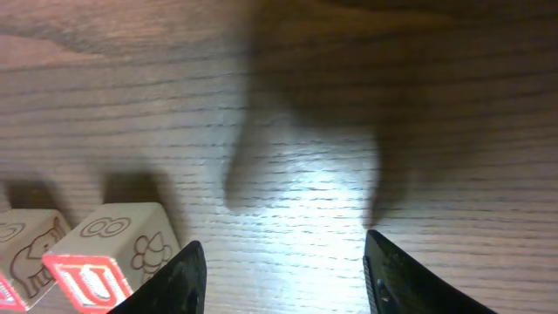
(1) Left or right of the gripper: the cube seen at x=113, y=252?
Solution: left
